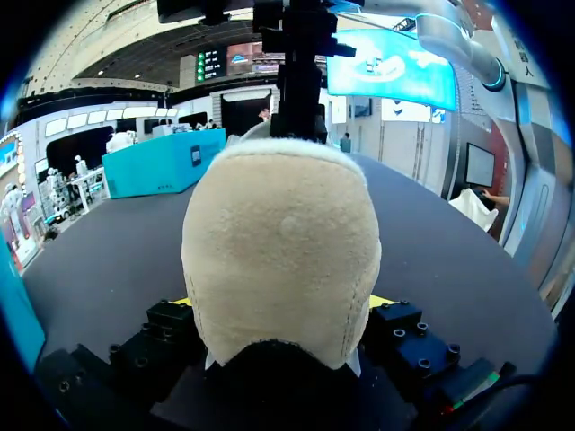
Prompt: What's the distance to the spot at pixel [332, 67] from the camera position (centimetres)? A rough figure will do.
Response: 115 centimetres

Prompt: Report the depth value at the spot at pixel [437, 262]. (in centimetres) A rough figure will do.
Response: 17 centimetres

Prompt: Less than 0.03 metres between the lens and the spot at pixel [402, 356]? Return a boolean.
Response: false

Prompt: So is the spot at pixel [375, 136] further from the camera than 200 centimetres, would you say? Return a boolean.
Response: true

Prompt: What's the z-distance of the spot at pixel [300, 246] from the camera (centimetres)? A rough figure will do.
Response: 5 centimetres

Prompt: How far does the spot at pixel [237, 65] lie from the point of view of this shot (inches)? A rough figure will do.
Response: 167 inches

